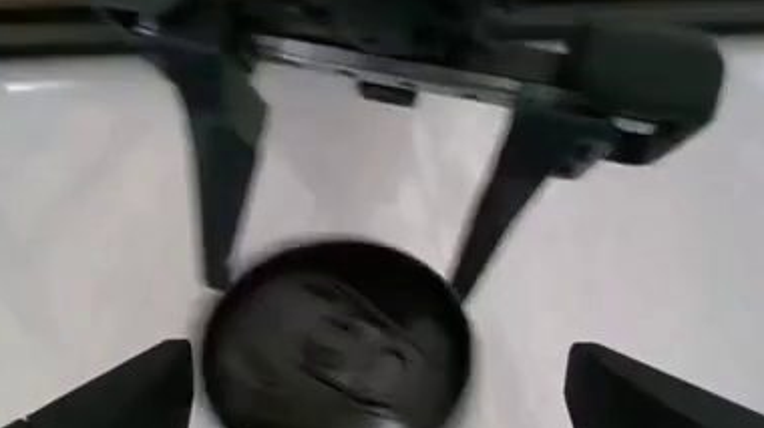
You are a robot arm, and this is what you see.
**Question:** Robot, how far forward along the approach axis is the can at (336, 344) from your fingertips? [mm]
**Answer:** about 15 millimetres

